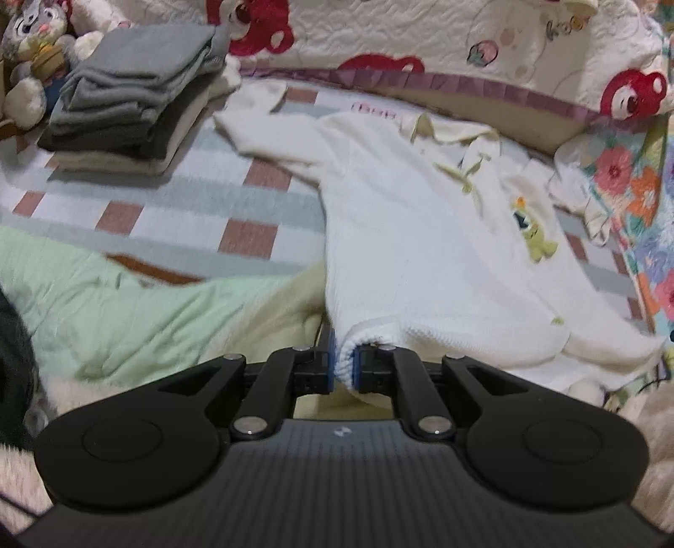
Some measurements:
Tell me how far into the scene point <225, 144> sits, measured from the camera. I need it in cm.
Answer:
48.3 centimetres
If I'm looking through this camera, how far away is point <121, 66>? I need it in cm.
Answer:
30.0 centimetres
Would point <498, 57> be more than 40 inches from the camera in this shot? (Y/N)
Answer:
N
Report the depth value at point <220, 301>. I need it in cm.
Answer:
31.9 centimetres
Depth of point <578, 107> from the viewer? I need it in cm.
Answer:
54.8 centimetres
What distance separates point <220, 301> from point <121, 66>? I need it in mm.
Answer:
368 millimetres
